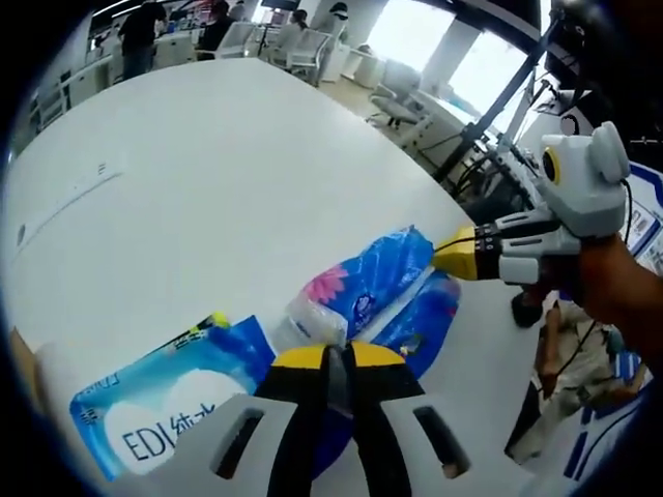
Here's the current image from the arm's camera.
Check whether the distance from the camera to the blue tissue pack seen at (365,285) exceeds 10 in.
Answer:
No
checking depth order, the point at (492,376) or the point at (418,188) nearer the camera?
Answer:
The point at (492,376)
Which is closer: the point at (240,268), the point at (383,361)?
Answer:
The point at (383,361)
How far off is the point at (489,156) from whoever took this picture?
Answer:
14.8 in
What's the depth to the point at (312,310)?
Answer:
4.5 in
